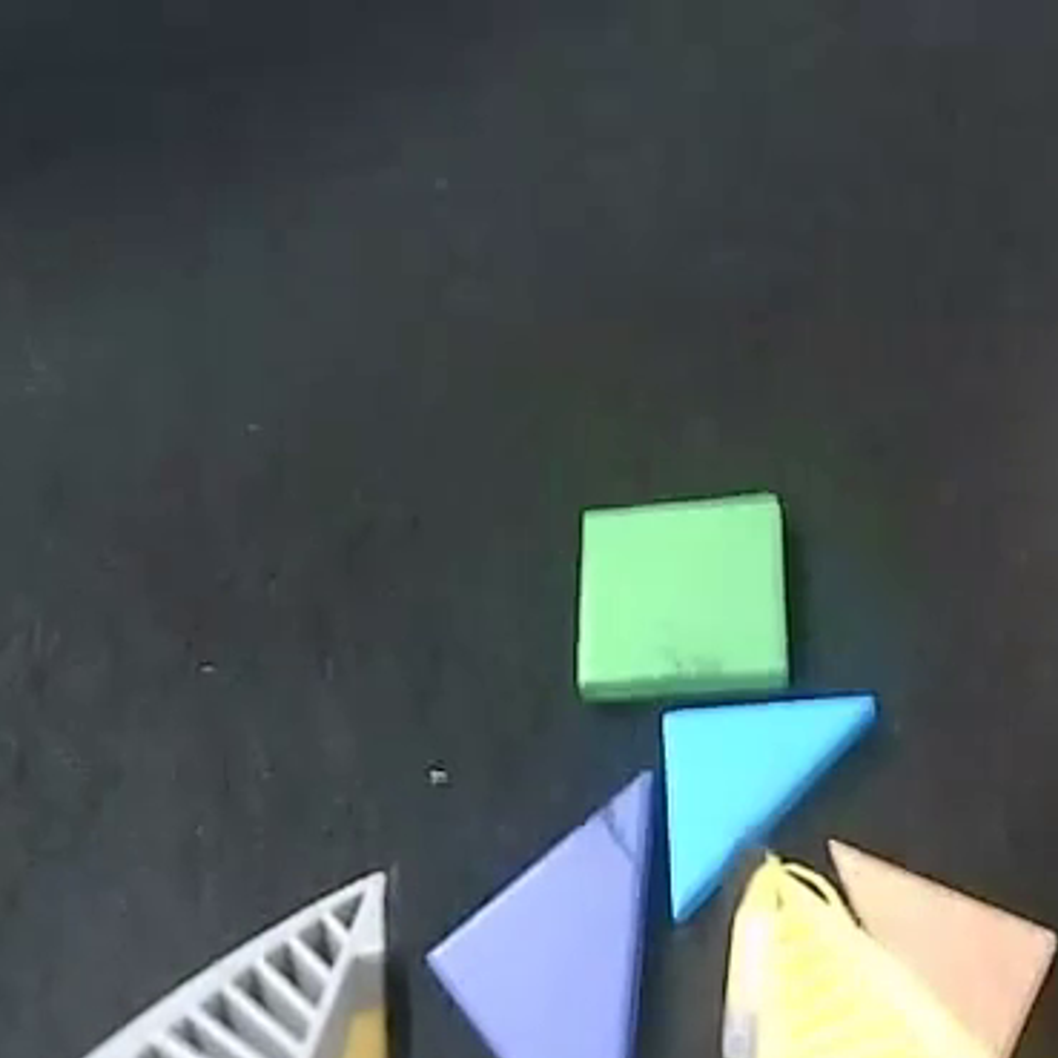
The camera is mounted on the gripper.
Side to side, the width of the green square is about 3.4 cm.
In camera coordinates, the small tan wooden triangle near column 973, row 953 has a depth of 19.0 cm.
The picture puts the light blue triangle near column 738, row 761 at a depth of 20.7 cm.
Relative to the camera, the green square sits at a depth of 22.0 cm.
